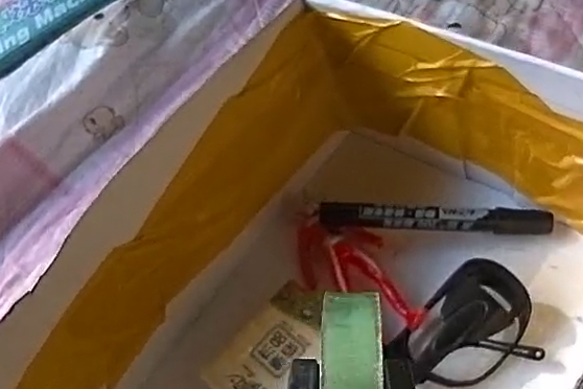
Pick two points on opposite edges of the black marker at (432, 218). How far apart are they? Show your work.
Physical size ≈ 13.7 cm
Edge pixels: (318, 215), (553, 222)
Size in pixels = √((553 - 318)² + (222 - 215)²) = 235 px
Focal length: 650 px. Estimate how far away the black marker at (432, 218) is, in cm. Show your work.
Depth = focal length × physical size / size in pixels = 650 × 13.7 / 235 = 37.9 cm
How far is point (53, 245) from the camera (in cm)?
45.1
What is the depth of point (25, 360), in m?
0.288
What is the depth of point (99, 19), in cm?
51.8
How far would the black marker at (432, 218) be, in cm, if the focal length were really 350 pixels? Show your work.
Depth = focal length × physical size / size in pixels = 350 × 13.7 / 235 = 20.4 cm
